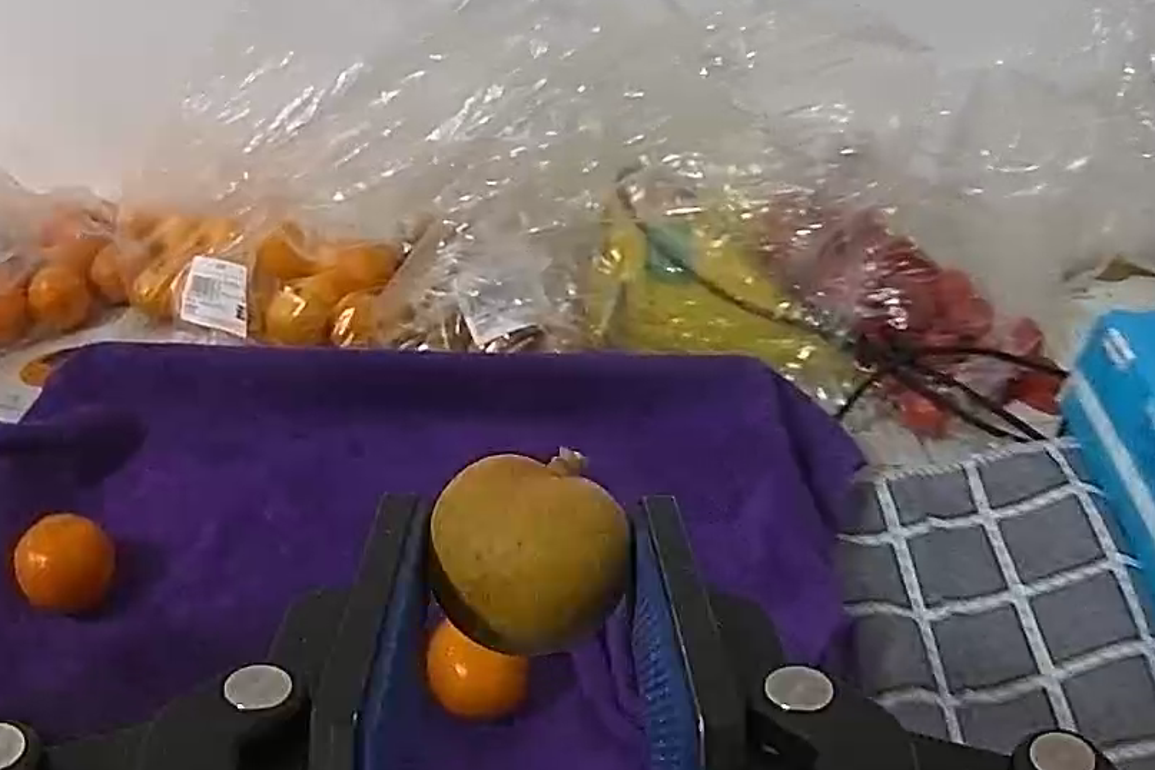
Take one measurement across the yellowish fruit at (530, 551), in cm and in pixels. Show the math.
True span ≈ 2.6 cm
Edges: (522, 456), (539, 653)
Span in the image = √((539 − 522)² + (653 − 456)²) = 198 px
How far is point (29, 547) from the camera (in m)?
0.290
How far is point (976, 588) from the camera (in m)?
0.286
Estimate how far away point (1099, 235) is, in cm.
45.1
